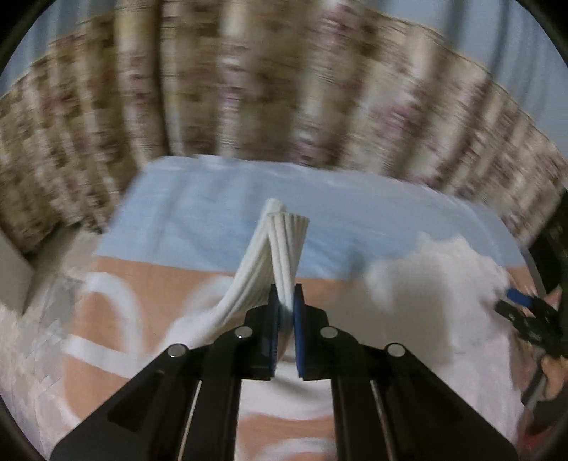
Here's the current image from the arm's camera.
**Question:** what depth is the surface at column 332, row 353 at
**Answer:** 6.6 centimetres

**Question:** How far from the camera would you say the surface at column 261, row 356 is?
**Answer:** 6.7 centimetres

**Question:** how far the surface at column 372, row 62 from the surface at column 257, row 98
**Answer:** 33.5 centimetres

